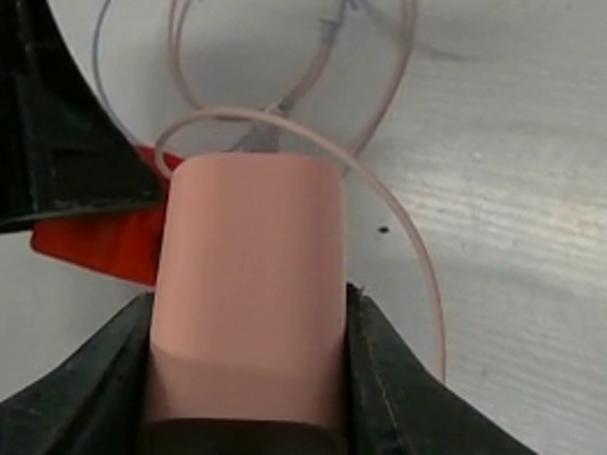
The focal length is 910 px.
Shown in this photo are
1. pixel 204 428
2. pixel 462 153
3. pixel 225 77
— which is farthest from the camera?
pixel 225 77

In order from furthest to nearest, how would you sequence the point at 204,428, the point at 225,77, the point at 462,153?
the point at 225,77 → the point at 462,153 → the point at 204,428

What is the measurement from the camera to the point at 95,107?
0.349 metres

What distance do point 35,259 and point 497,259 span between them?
264 millimetres

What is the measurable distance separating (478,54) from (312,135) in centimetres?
8.2

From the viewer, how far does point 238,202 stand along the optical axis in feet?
0.419

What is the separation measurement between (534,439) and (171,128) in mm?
231

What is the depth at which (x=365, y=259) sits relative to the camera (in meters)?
0.386

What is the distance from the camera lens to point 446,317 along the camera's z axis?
1.189 feet

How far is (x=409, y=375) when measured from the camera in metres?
0.108

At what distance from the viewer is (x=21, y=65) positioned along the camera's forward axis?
316mm

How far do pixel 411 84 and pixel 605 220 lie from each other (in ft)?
0.340

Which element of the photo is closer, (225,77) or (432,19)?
(432,19)

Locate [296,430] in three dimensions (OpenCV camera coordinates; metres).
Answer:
(-0.001, 0.025, 0.113)

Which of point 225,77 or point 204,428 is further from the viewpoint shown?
point 225,77

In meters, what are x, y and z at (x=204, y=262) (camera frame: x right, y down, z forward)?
(-0.013, 0.005, 0.123)

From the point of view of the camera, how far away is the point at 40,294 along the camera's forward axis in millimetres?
490

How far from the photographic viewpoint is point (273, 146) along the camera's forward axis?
42.3 centimetres

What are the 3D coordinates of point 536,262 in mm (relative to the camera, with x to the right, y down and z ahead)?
(88, 13, 347)

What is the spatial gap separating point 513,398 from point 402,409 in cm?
25.8

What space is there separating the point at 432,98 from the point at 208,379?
0.288m

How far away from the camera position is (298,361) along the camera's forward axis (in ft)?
0.379
